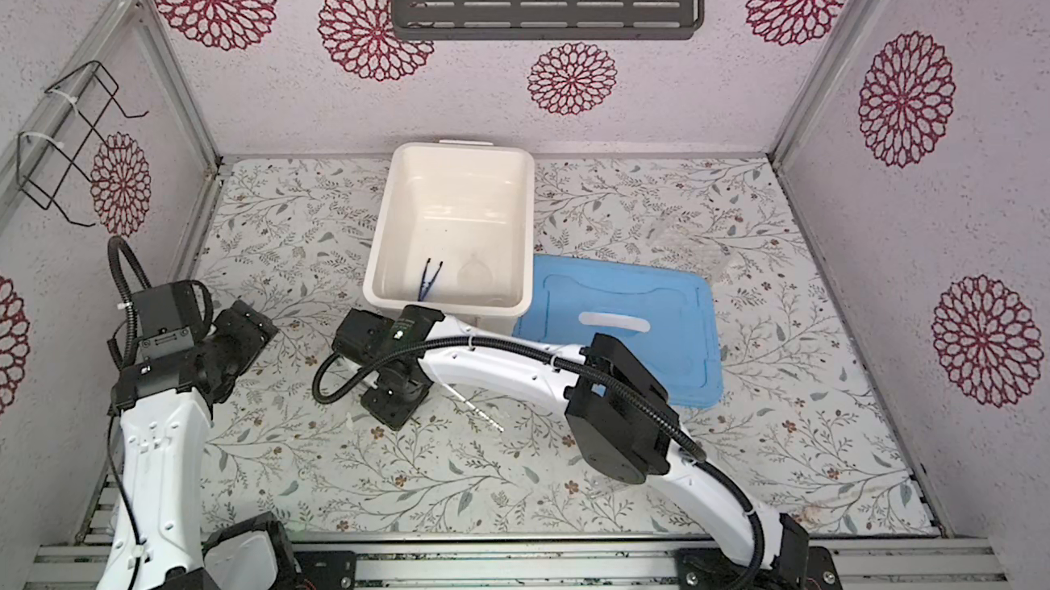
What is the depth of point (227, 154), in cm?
127.3
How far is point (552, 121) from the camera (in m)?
1.228
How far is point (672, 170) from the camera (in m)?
1.228
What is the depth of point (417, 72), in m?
1.134
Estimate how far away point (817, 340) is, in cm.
97.6
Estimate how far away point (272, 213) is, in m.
1.157
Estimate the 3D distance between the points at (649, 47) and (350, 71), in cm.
55.2
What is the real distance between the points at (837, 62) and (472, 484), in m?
0.955
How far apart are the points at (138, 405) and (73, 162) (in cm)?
41.4
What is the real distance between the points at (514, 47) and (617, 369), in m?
0.703
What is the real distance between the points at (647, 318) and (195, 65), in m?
0.924
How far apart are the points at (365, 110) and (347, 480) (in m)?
0.682
